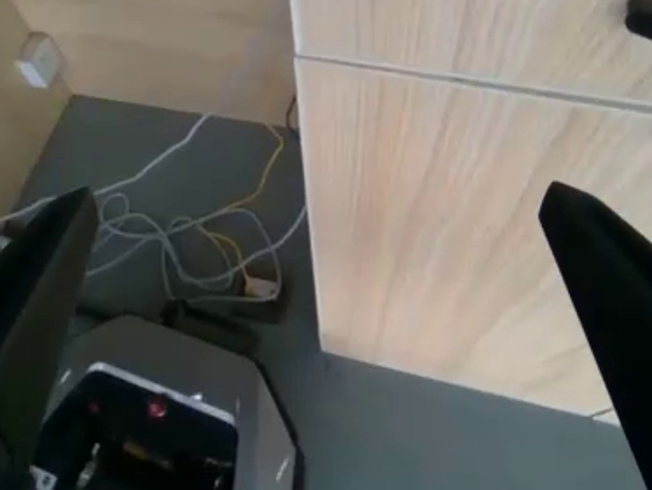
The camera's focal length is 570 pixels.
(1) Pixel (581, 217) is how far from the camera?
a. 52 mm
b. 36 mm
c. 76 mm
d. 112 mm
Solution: d
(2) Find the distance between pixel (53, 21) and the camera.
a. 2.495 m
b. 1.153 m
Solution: b
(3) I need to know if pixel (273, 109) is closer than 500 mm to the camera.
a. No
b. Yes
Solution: a
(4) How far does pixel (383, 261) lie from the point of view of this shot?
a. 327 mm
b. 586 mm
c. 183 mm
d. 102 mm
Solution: b
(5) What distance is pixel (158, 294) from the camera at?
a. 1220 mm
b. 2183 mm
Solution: a
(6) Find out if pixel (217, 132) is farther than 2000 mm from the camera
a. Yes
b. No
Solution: b
